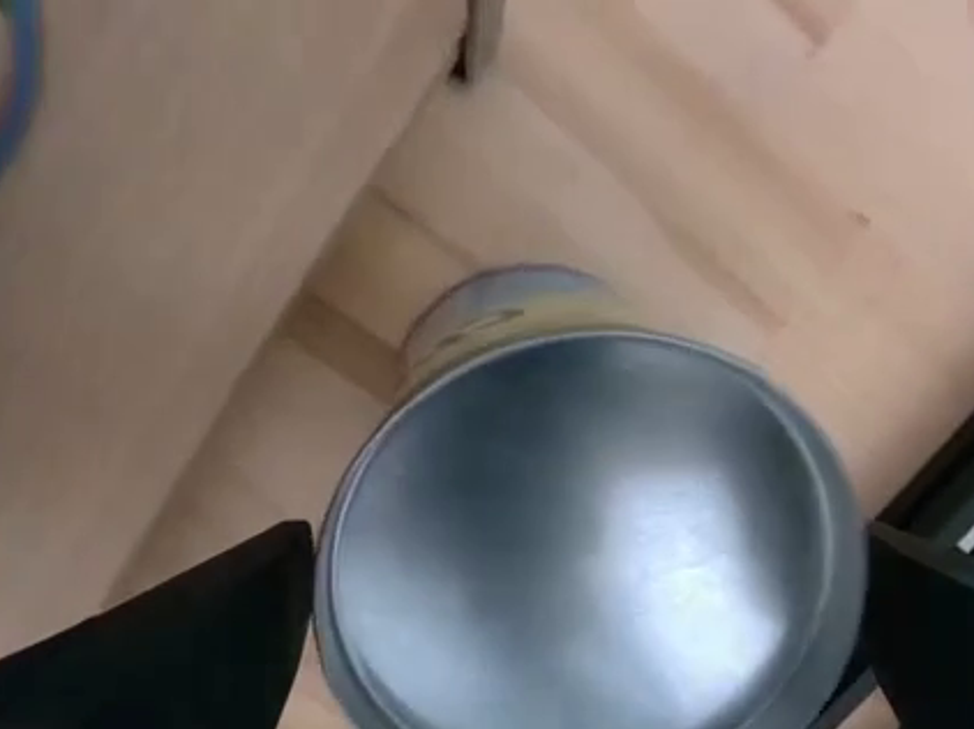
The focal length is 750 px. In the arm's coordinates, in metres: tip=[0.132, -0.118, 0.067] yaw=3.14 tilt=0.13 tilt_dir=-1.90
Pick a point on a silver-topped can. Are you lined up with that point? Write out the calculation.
Silver-topped can: at (594, 580)
Going straight down, the gripper lands at: (591, 545)
Gap right in the picture ≈ -0.001 m
Gap up in the picture ≈ 0.000 m
Picture right, in the arm's axes = (cos(yaw), sin(yaw)) = (cos(3.14), sin(3.14)) = (-1.000, 0.002)
Picture up, in the arm's axes = (-sin(yaw), cos(yaw)) = (-0.002, -1.000)
Move = gap right × picture right + gap up × picture up = -0.001 × (-1.000, 0.002) + 0.000 × (-0.002, -1.000) = (0.001, 0.000) m
New position = tip + move = (0.132, -0.118) + (0.001, 0.000) = (0.133, -0.118) m
Distance to move = √(0.001² + 0.000²) = 0.001 m
Lined up (within 0.02 m)? 0.001 < 0.02, so yes
